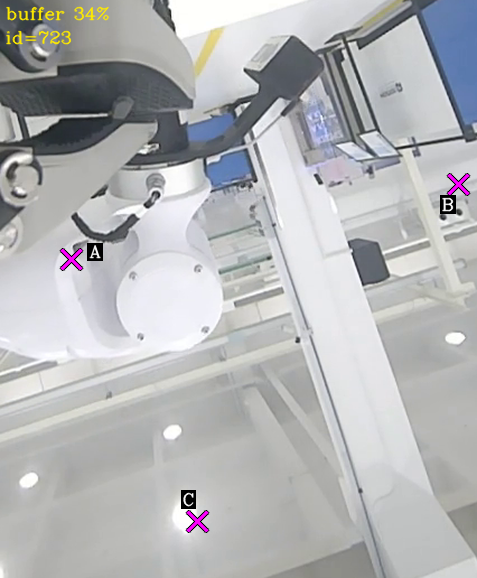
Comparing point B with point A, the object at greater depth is point B.
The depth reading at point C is 4.56 m.
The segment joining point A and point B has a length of 6.21 m.
